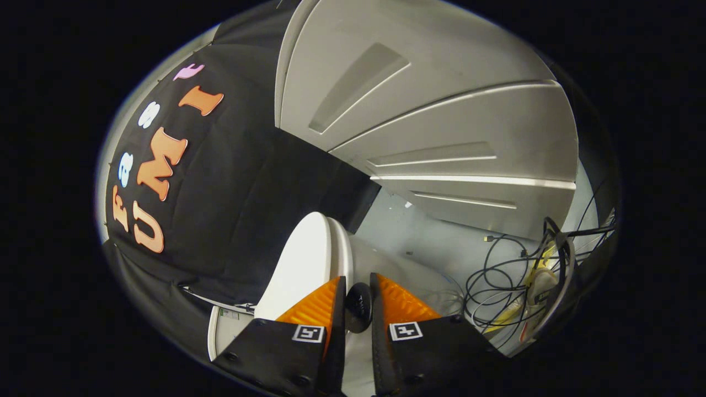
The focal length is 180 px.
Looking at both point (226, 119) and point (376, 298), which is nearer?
point (376, 298)

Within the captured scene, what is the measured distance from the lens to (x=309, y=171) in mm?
832

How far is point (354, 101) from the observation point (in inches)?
5.32

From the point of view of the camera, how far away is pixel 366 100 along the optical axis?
12.6 centimetres

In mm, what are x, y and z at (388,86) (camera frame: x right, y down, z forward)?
(21, -92, 98)

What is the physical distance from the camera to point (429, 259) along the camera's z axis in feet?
1.377

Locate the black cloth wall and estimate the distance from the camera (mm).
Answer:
[220,220], 638 mm

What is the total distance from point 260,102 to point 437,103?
2.971ft

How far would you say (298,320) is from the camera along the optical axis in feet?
0.228

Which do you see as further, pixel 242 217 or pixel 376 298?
pixel 242 217

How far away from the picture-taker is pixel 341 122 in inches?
7.36

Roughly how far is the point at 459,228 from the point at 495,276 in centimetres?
18.0

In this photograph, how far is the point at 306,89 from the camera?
5.35 inches

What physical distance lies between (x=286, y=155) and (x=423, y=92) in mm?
789

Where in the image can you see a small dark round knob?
(358, 307)

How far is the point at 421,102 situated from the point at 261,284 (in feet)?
3.489

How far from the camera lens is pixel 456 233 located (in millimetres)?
397

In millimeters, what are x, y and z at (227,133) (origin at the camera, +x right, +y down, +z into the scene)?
(-608, -362, 597)

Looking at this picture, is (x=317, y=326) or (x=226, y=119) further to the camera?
(x=226, y=119)
